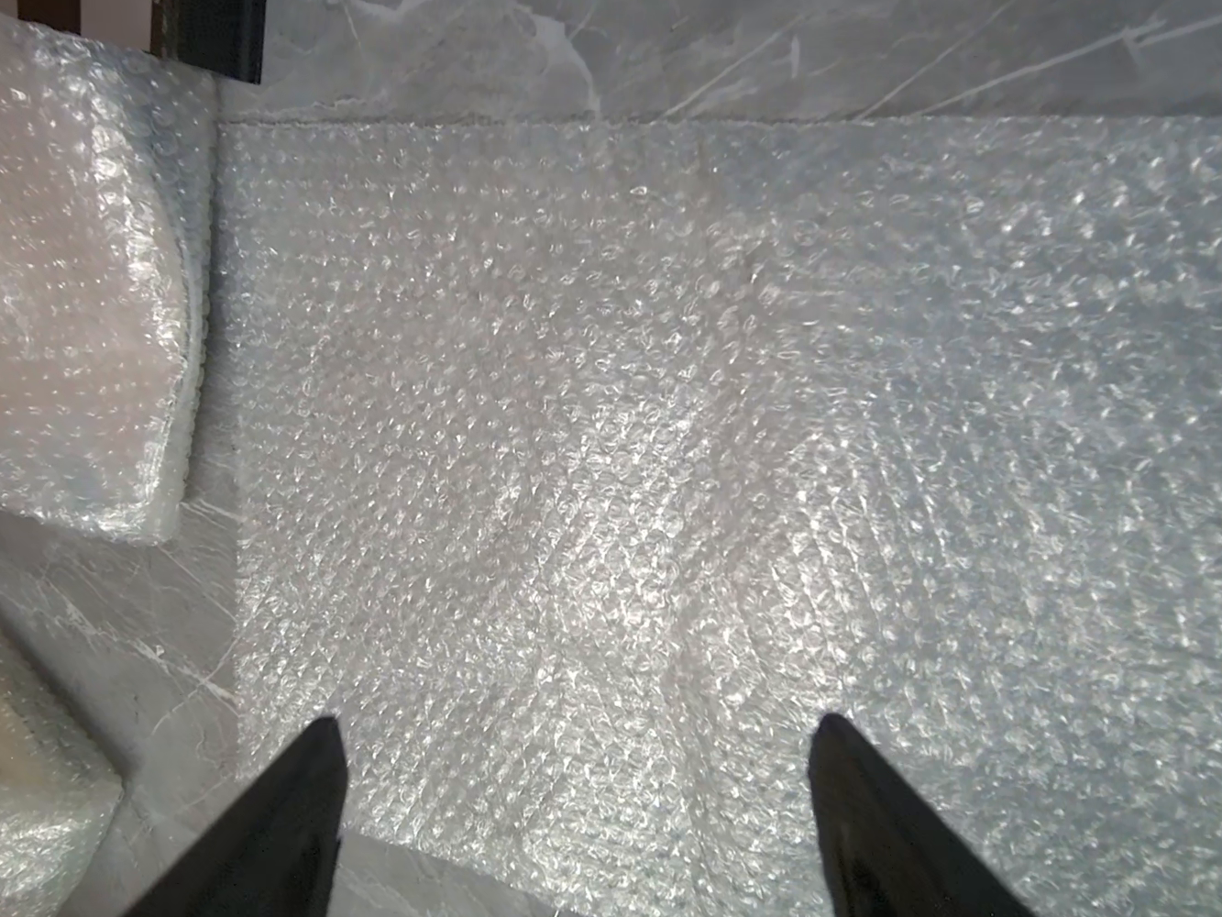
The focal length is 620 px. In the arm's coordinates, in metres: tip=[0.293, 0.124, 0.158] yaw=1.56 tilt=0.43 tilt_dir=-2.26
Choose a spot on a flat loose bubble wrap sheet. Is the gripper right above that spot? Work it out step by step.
Flat loose bubble wrap sheet: at (764, 433)
Where the gripper would land: (715, 467)
Offset right in the picture ≈ 0.017 m
Offset up in the picture ≈ 0.014 m
Picture right, in the arm's axes = (cos(yaw), sin(yaw)) = (cos(1.56), sin(1.56)) = (0.011, 1.000)
Picture up, in the arm's axes = (-sin(yaw), cos(yaw)) = (-1.000, 0.011)
Move = offset right * picture right + offset up * picture up = 0.017 * (0.011, 1.000) + 0.014 * (-1.000, 0.011) = (-0.014, 0.017) m
Target = tip + move = (0.293, 0.124) + (-0.014, 0.017) = (0.279, 0.141) m
Distance to move = sqrt((-0.014)^2 + 0.017^2) = 0.022 m
Lined up (within 0.02 m)? 0.022 >= 0.02, so no
